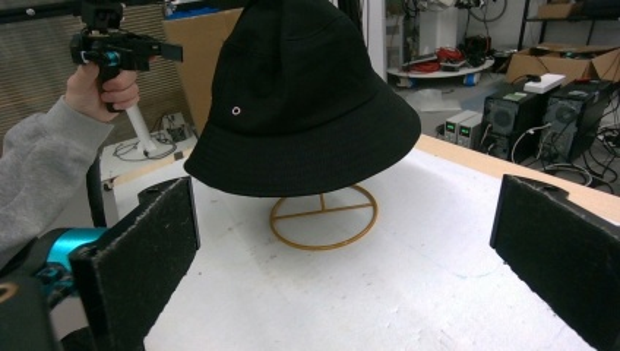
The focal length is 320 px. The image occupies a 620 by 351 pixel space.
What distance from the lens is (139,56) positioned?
45.8 centimetres

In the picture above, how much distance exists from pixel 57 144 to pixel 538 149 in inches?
77.49

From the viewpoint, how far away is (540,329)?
27.3 centimetres

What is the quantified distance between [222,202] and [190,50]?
1868 mm

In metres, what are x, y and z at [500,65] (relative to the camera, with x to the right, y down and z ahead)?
(1.935, -1.120, 3.173)

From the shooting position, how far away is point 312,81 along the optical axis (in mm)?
324

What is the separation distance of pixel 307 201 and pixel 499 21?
3.749 m

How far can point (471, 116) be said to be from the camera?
6.516 ft

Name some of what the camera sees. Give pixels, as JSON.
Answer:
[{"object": "gold wire stand", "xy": [323, 217]}]

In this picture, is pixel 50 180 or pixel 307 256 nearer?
pixel 307 256

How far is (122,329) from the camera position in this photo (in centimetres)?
6.2

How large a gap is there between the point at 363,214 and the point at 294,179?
0.177 metres

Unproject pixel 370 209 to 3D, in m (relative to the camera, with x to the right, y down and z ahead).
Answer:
(0.089, 0.048, 0.454)

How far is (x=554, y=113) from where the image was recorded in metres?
1.516

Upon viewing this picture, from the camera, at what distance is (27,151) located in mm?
434

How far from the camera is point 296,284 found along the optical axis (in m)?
0.360

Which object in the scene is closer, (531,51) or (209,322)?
(209,322)

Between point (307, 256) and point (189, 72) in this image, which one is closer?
point (307, 256)
